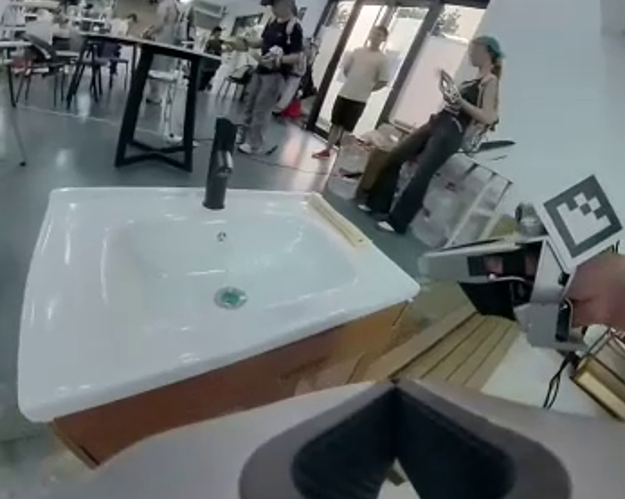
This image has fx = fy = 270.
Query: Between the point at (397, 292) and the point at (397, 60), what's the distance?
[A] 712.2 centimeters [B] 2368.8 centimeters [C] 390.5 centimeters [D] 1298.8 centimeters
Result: [C] 390.5 centimeters
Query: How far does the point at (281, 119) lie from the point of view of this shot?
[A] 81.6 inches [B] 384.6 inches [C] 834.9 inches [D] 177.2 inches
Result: [D] 177.2 inches
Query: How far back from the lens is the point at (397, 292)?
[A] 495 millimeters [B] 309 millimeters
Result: [A] 495 millimeters
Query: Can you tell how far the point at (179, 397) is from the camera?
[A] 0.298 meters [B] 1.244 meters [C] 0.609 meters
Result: [A] 0.298 meters
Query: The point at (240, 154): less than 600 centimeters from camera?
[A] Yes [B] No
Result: [A] Yes
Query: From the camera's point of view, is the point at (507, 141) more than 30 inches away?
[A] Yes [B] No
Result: [A] Yes
